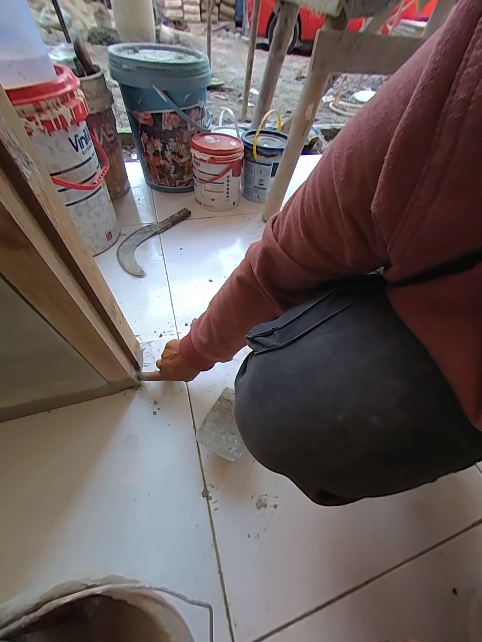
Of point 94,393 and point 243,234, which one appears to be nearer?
point 94,393

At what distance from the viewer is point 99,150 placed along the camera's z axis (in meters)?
0.668

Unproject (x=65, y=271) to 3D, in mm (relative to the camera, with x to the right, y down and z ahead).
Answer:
(-194, -54, 267)

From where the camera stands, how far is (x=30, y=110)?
0.450 metres

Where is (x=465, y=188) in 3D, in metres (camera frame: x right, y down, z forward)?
(0.103, -0.061, 0.111)

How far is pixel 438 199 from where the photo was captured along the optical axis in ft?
0.393

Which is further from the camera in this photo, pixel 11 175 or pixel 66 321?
pixel 66 321

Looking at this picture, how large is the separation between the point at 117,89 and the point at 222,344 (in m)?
0.869

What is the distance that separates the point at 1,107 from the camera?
192 millimetres

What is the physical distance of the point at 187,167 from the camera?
0.906m

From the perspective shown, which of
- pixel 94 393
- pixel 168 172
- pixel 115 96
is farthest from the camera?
pixel 168 172

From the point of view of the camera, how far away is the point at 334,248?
20.6 cm

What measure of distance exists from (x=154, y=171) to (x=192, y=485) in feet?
3.264

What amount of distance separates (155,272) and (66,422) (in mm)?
429

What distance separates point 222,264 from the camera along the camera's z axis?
2.468ft

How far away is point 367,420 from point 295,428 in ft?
0.156

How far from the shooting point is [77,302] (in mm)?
284

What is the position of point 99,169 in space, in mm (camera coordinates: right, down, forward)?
(-372, -398, 634)

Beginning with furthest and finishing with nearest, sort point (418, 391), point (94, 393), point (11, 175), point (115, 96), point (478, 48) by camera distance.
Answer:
point (115, 96)
point (94, 393)
point (11, 175)
point (418, 391)
point (478, 48)

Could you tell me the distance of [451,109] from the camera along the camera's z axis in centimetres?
10.6

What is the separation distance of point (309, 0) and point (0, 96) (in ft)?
2.838

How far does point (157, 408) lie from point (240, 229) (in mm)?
659

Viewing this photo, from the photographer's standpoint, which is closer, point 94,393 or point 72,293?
point 72,293
